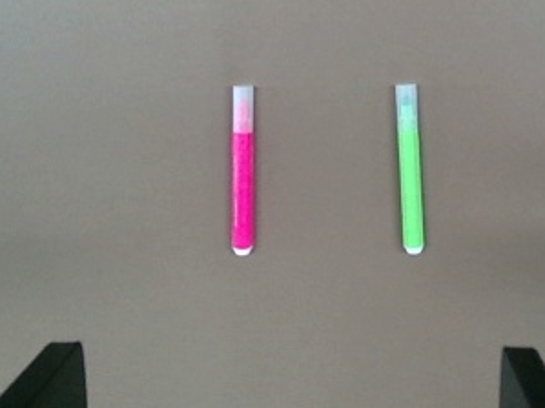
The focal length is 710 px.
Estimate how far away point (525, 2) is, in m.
0.530
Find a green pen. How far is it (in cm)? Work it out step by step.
Position in the image: (405, 91)
Opposite edges: (406, 84), (414, 253)
Apparent span = sqrt((414 - 406)**2 + (253 - 84)**2) = 169 px
Physical span ~ 13.2 cm
Depth = focal length * physical span / apparent span = 710 * 13.2 / 169 = 55.5 cm
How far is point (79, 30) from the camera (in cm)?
53.7
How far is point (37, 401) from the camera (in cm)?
12.6
